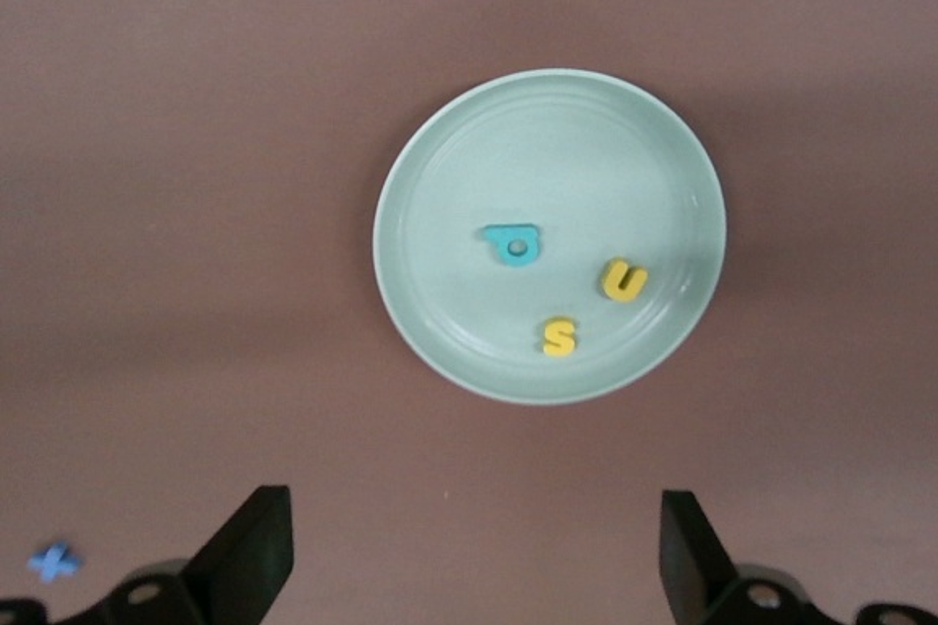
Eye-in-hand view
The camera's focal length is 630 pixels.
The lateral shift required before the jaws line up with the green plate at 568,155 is 3.8 centimeters to the right.
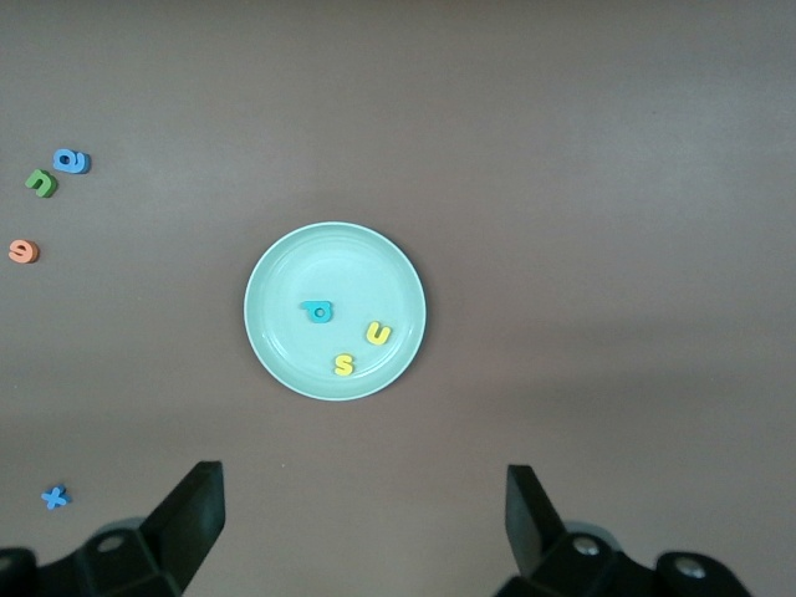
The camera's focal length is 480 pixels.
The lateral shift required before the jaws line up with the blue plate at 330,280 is 6.6 centimeters to the left.
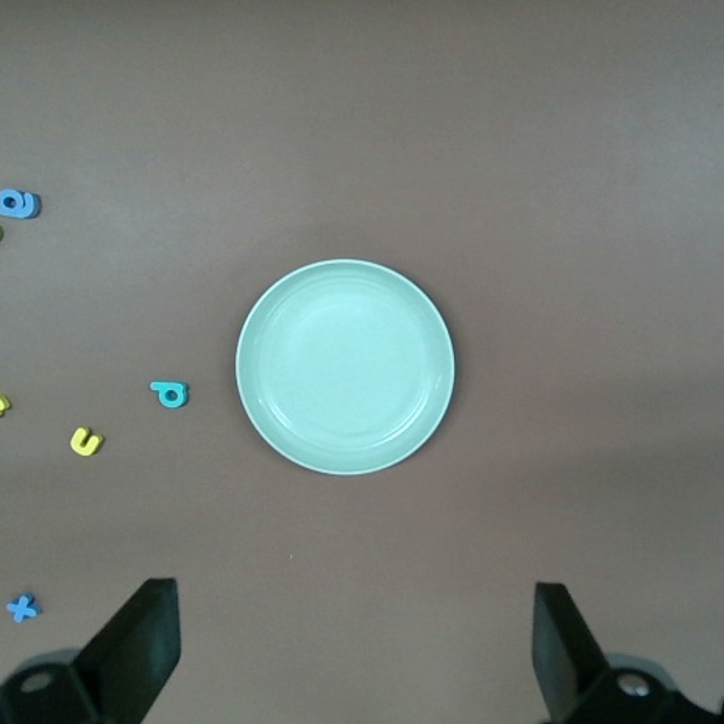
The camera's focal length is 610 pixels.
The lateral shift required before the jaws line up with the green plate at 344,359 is 4.0 centimeters to the left.
